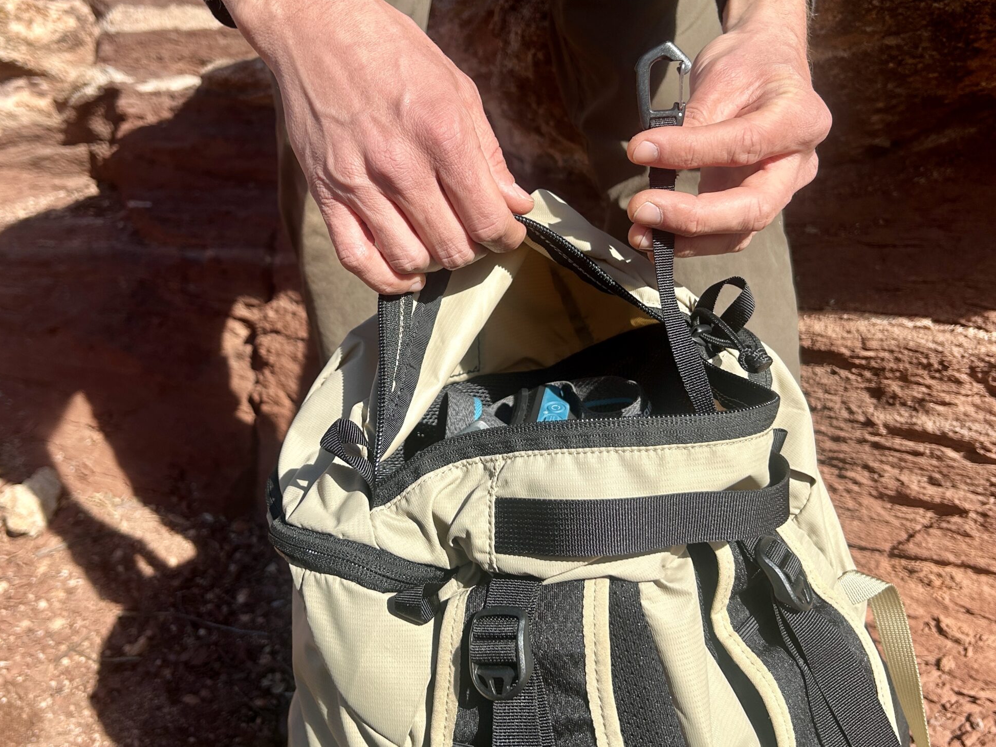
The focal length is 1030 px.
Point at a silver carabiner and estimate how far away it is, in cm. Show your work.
Location: (644, 87)
Edges: (654, 127), (666, 42)
Apparent size = sqrt((666 - 654)**2 + (127 - 42)**2) = 86 px
Physical size ~ 3.8 cm
Distance = focal length * physical size / apparent size = 1030 * 3.8 / 86 = 45.5 cm
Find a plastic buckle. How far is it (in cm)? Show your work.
Location: (500, 670)
Edges: (499, 700), (501, 605)
Apparent size = sqrt((501 - 499)**2 + (700 - 605)**2) = 95 px
Physical size ~ 3.7 cm
Distance = focal length * physical size / apparent size = 1030 * 3.7 / 95 = 40.1 cm
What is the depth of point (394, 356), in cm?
44.6
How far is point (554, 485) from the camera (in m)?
0.398
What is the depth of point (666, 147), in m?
0.412
